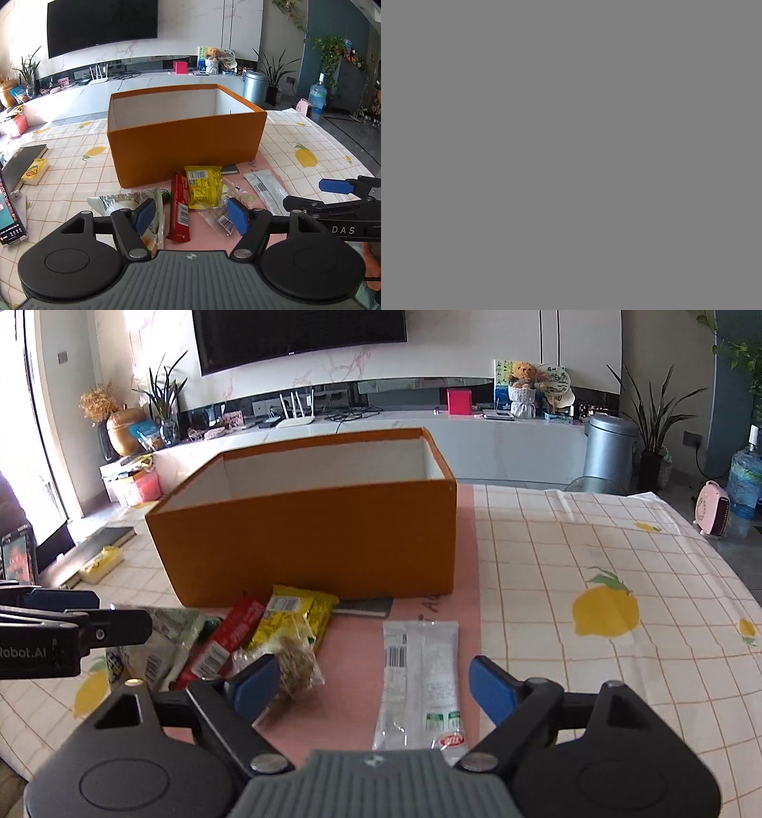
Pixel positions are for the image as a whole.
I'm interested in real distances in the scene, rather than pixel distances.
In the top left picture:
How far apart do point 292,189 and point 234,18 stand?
1.938 meters

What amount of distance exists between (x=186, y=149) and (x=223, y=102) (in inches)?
9.24

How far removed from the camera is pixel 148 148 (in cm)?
26.4

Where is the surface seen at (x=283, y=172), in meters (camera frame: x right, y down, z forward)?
(0.201, 0.028, 0.349)

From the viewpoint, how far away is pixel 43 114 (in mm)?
1356

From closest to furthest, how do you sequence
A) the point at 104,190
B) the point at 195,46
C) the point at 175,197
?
1. the point at 175,197
2. the point at 104,190
3. the point at 195,46

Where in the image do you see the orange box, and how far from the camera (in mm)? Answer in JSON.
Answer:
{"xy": [186, 136], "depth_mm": 277}

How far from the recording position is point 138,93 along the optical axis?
399mm

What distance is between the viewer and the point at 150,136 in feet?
0.833

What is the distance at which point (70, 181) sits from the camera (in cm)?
29.7

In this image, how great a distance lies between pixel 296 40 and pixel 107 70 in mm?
2324

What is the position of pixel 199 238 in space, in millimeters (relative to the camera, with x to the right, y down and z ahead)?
(10, 110, 231)

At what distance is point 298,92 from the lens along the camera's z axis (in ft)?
6.982

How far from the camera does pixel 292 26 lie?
4.873ft

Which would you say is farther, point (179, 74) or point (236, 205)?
point (179, 74)

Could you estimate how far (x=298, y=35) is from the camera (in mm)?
1569

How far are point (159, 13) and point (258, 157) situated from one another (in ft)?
5.685

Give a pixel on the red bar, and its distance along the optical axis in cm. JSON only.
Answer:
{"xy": [180, 207], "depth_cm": 24.6}

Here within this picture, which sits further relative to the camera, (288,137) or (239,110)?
(288,137)
